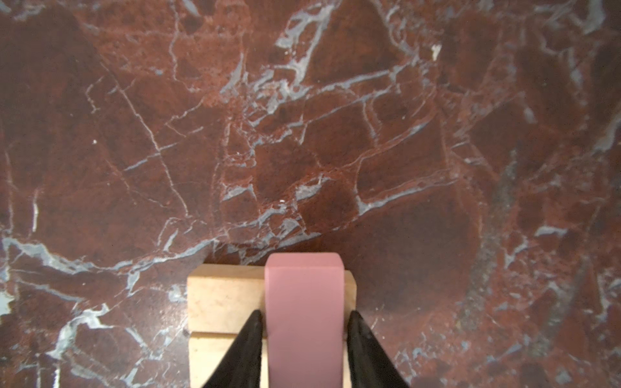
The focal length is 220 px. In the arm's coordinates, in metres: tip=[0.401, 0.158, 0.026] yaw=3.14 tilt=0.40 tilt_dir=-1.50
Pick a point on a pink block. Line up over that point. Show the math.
Pink block: pixel (305, 278)
Going straight down, the gripper lands at: (300, 320)
Gap right in the image: about 0.003 m
Gap up in the image: about 0.023 m
Image right, in the arm's axes = (cos(yaw), sin(yaw)) = (cos(3.14), sin(3.14)) = (-1.000, 0.002)
Image up, in the arm's axes = (-sin(yaw), cos(yaw)) = (-0.002, -1.000)
Move = gap right * image right + gap up * image up = 0.003 * (-1.000, 0.002) + 0.023 * (-0.002, -1.000) = (-0.003, -0.023) m
New position = tip + move = (0.401, 0.158) + (-0.003, -0.023) = (0.398, 0.135) m
Length of the move = sqrt((-0.003)^2 + (-0.023)^2) = 0.023 m
Lined up to begin with (within 0.02 m)? 0.023 >= 0.02, so no
